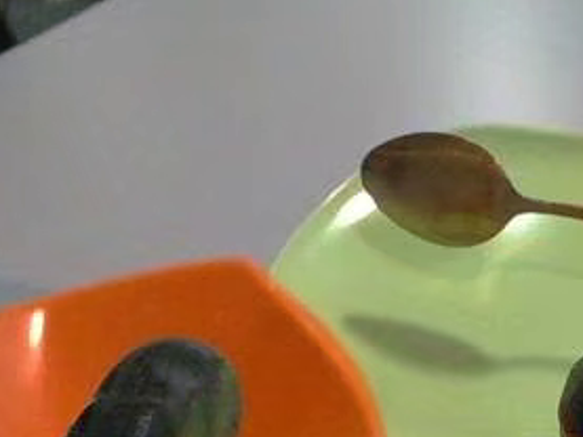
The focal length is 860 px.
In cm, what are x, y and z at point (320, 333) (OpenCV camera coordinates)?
(0.8, 3.2, 23.3)

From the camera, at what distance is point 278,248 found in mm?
373

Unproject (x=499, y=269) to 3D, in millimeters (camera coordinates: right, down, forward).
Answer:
(79, 20, 323)

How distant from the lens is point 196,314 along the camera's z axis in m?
0.263

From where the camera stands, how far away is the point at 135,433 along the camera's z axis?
0.074 meters

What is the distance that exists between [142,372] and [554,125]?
1.204 ft

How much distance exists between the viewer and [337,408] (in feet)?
0.704

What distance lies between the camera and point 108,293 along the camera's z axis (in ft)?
0.911

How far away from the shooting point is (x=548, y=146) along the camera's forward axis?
1.266ft

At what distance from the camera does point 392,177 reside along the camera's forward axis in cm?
28.5

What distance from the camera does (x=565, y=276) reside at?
12.23 inches

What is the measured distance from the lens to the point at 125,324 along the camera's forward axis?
0.894 feet

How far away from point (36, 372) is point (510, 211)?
0.161m

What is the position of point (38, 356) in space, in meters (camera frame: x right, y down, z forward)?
(-0.081, 0.045, 0.275)
